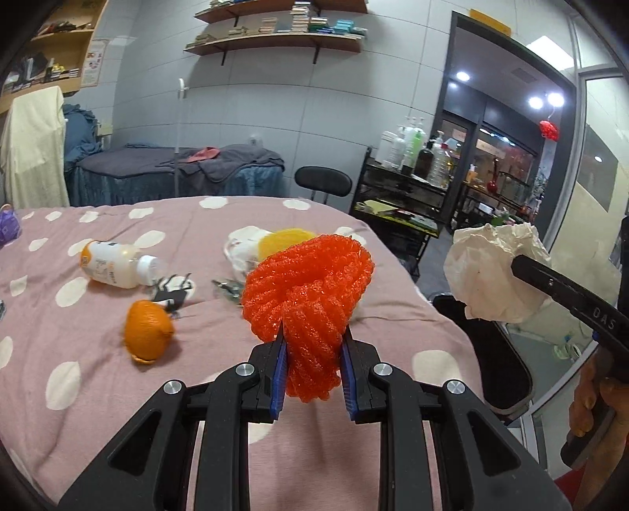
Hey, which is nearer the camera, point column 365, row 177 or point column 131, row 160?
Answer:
Point column 365, row 177
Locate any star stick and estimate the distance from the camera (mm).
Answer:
No star stick in this image
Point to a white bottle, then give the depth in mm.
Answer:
column 113, row 265, 233 mm
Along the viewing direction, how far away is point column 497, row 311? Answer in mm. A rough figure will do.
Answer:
158 mm
